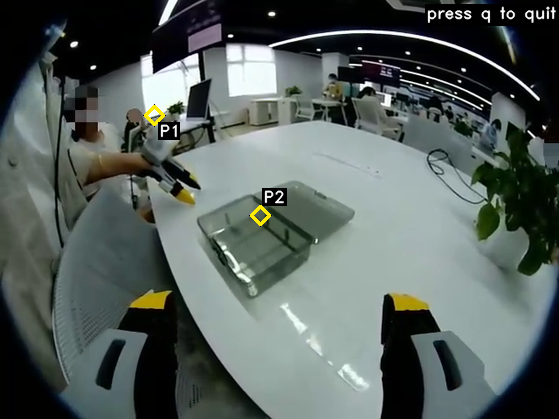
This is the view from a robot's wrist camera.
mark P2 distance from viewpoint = 346 mm
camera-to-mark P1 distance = 3130 mm
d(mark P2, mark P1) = 4628 mm
